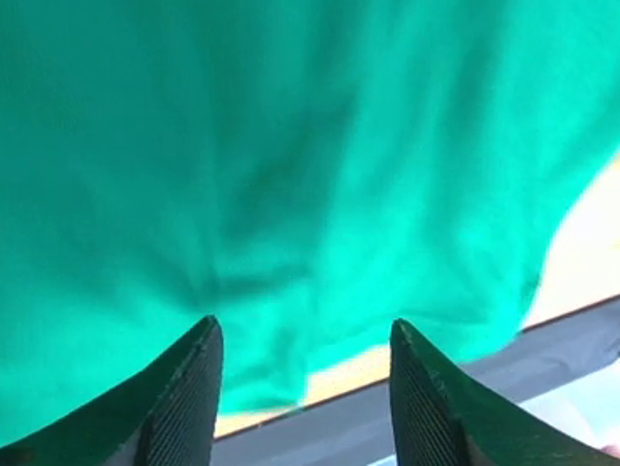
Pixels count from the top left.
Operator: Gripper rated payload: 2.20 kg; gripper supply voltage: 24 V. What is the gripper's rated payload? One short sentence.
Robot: The gripper's rated payload is 2.20 kg.
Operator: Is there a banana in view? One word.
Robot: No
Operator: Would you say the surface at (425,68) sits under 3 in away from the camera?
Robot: no
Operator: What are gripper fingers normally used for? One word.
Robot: Grasping
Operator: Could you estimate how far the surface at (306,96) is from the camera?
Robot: 4.9 in
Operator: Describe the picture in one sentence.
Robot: Two black gripper fingers are in front of a large, blurry green cloth lying over a light tan surface with a dark grey edge.
